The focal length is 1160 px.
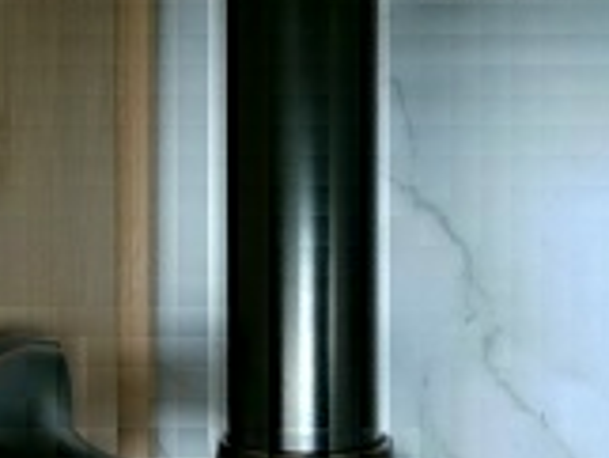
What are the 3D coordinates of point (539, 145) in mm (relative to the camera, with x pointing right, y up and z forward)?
(46, 16, 230)

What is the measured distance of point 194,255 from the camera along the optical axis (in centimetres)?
23.8

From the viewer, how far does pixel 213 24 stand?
237mm

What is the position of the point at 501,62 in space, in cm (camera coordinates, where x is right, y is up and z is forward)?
(3.9, 3.3, 23.0)

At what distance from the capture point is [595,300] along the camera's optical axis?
0.757ft

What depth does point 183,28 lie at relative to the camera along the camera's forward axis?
9.34 inches

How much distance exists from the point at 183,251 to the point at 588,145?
8.3 cm

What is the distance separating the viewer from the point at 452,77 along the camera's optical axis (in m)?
0.232

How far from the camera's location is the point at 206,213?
0.780 ft

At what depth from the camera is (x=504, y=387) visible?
23.5cm

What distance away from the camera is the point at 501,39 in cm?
23.0

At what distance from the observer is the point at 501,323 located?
23.4 centimetres

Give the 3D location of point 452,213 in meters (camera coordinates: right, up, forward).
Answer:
(0.029, 0.003, 0.235)
